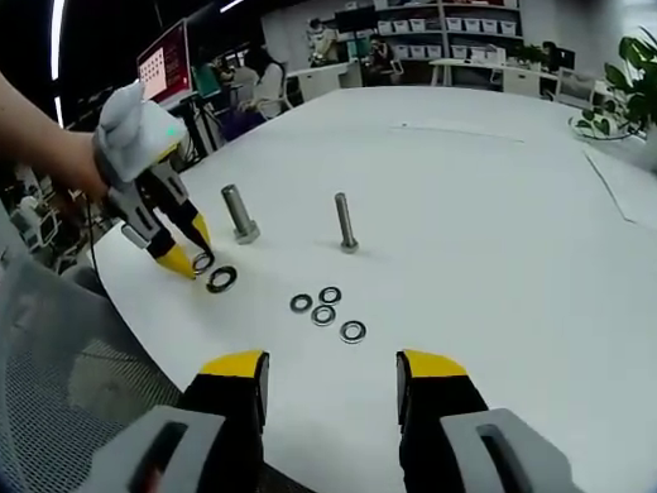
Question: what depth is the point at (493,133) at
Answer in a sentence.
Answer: The scene depth at the point at (493,133) is 42.9 cm.

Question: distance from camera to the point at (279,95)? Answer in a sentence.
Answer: Along the camera's viewing axis, the point at (279,95) is 218.1 cm out.

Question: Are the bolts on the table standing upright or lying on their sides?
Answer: The bolts are standing upright on their heads.

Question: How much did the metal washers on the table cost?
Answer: The photo can't show what the washers cost, so I can't tell.

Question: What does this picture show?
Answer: A white table in an office or lab holds two metal bolts and several washers, with a hand-held gripper with yellow tips reaching in at the left and another gripper's jaws at the bottom edge.

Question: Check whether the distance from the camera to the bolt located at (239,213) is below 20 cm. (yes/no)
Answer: No.

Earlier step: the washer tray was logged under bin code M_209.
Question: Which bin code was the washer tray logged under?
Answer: The washer tray was logged under bin code M_209.

